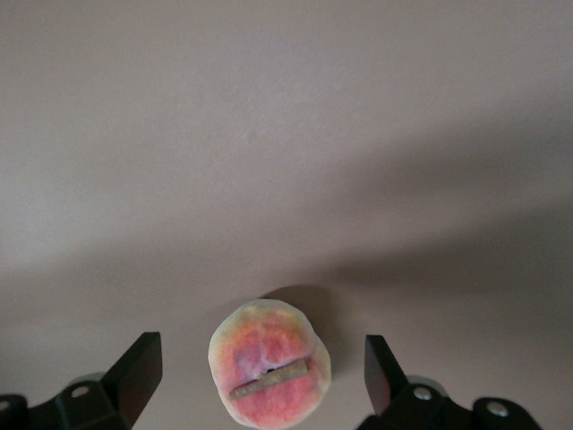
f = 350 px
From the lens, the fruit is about 19.8 cm away.
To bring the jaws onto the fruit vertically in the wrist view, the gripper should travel 1.7 cm down.
